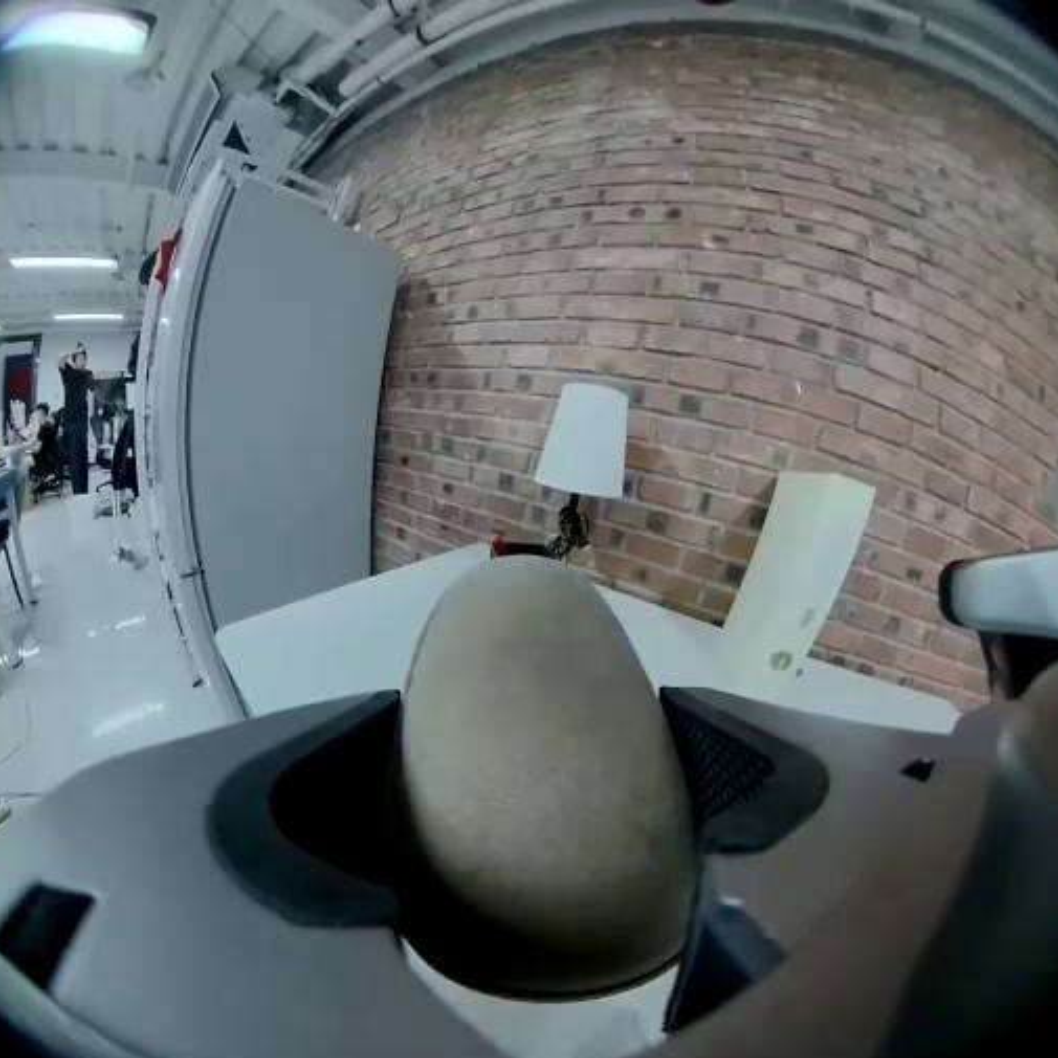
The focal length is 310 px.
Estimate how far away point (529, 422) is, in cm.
70.6
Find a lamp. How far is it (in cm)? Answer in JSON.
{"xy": [579, 464], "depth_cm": 50.0}
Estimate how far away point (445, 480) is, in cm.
84.5
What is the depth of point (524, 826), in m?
0.051
